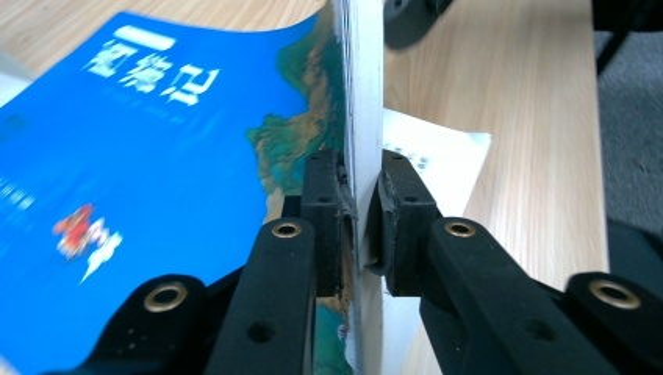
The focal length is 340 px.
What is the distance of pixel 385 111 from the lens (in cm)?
20.2

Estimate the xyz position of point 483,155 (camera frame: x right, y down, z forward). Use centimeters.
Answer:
(8.2, -1.7, 18.1)

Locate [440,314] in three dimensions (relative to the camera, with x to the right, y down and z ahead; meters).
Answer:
(0.024, 0.028, 0.074)

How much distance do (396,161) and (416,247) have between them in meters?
0.028

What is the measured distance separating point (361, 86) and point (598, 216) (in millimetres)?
145

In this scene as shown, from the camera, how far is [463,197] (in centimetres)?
16.9

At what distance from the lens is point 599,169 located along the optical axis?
6.77 inches

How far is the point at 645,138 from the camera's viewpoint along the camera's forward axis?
95.5 cm

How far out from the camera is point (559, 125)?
0.188 m

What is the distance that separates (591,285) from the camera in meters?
0.060

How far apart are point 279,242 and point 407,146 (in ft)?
0.439

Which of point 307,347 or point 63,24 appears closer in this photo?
point 307,347

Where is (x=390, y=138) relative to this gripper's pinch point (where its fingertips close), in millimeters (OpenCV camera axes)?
(23, -30, 79)

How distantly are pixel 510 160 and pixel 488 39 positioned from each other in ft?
0.341

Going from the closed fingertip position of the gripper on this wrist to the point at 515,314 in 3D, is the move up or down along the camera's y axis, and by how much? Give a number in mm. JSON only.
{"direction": "down", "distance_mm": 17}

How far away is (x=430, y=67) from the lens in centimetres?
22.1

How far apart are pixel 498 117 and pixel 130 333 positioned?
201mm

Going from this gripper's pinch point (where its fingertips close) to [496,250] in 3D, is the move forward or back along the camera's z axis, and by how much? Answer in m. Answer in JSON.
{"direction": "back", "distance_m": 0.045}

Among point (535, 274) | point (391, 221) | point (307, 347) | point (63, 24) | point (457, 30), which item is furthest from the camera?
point (63, 24)

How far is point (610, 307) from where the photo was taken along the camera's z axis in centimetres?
5.5

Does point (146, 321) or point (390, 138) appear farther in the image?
point (390, 138)

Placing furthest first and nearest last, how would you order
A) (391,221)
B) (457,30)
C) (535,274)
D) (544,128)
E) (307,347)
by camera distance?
1. (457,30)
2. (544,128)
3. (535,274)
4. (391,221)
5. (307,347)

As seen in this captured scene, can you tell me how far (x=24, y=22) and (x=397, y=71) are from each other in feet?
1.053

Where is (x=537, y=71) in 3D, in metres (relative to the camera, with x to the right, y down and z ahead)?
(0.130, -0.074, 0.213)

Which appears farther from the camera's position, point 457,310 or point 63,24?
point 63,24

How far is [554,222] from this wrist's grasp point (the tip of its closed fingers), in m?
0.107

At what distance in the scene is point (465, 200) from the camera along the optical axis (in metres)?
0.168
